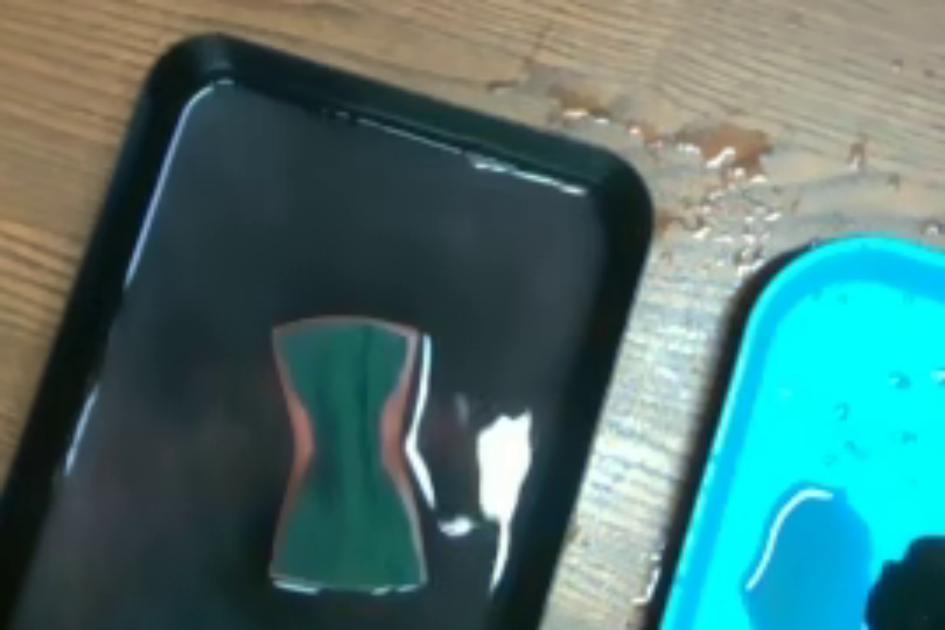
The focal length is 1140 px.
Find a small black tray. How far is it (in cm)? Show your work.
Location: (155, 498)
Edges: (37, 397), (557, 554)
Apparent size = √((557 - 37)² + (554 - 397)²) = 543 px
Actual size ≈ 19.7 cm
Distance = focal length · actual size / apparent size = 1140 · 19.7 / 543 = 41.4 cm
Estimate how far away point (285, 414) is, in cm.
42.2
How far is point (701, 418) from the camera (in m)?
0.418
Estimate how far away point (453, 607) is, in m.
0.407
